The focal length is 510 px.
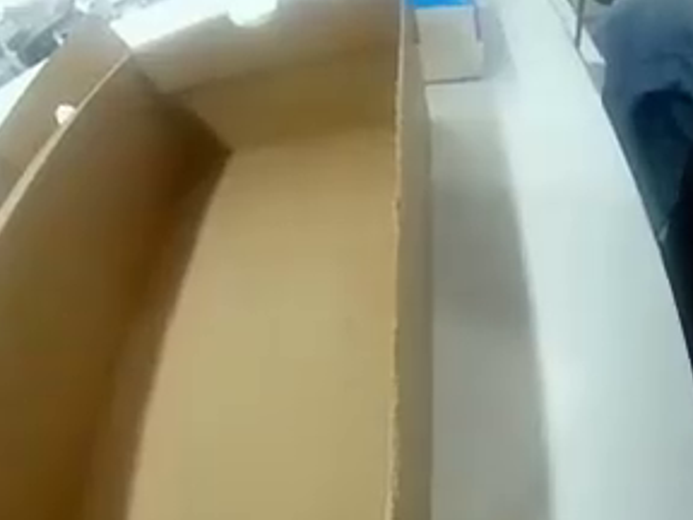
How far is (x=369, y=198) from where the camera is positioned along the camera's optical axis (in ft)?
0.803

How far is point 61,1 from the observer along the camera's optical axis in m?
2.772

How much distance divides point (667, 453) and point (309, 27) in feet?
0.809

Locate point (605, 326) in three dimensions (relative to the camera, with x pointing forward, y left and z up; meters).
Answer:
(0.176, -0.098, -0.022)

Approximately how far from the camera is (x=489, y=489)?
0.489 ft

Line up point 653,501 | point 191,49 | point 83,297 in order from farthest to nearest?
point 191,49
point 83,297
point 653,501

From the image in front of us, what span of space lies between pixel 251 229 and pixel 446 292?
0.340ft

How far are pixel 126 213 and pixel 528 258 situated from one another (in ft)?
0.627

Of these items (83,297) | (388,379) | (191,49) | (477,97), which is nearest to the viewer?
(388,379)

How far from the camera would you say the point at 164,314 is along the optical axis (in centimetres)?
23.1

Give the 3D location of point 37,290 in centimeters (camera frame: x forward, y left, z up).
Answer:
(17.9, 12.5, -0.6)

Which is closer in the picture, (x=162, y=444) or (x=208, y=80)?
(x=162, y=444)

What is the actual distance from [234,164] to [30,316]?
154 mm

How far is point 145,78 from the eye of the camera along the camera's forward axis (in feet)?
0.857

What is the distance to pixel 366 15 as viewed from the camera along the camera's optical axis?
23.6 centimetres

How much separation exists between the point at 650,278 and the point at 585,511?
0.335 feet

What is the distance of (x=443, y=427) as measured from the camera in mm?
168

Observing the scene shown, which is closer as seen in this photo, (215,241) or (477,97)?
(215,241)

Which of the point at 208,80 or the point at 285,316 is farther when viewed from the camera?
the point at 208,80

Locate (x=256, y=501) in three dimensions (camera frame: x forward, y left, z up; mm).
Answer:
(160, 33, -82)

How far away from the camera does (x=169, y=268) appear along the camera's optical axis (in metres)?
0.251

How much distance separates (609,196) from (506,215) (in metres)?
0.052

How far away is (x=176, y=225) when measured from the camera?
273 mm
